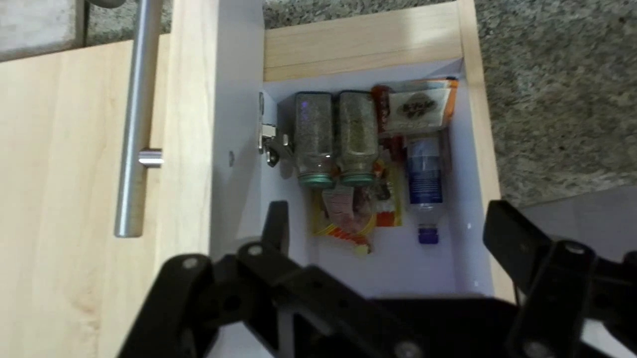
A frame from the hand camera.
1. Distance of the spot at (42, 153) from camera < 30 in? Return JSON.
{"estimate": true}
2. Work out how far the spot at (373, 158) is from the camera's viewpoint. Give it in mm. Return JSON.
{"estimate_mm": 442}
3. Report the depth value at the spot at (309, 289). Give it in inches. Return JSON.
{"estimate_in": 3.5}
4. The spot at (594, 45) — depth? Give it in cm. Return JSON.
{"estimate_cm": 65.1}
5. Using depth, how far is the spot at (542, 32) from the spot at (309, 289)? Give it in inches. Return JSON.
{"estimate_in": 30.5}
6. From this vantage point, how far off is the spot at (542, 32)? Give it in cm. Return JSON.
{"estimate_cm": 67.4}
